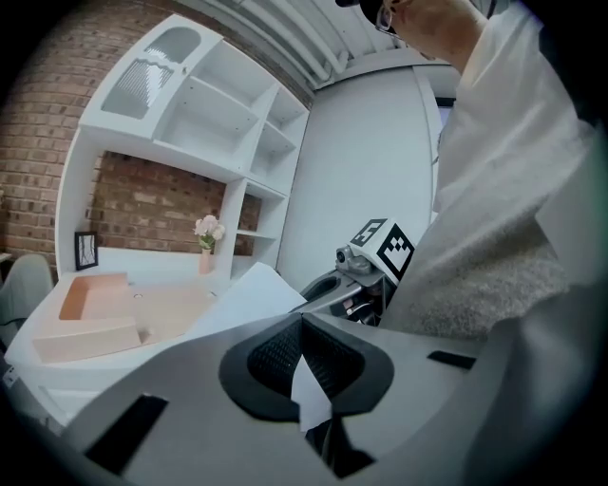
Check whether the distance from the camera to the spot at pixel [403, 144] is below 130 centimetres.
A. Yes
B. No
A
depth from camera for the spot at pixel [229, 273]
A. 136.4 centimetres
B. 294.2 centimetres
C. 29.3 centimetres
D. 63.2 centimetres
D
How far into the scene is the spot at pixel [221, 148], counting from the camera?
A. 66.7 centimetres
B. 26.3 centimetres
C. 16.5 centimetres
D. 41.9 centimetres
A
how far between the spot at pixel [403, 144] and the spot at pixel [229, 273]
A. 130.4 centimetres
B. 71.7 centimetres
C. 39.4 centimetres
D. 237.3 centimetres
A
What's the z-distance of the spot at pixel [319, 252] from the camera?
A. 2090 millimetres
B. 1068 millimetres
B
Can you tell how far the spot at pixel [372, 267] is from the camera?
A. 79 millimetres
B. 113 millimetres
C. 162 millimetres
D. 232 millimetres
C
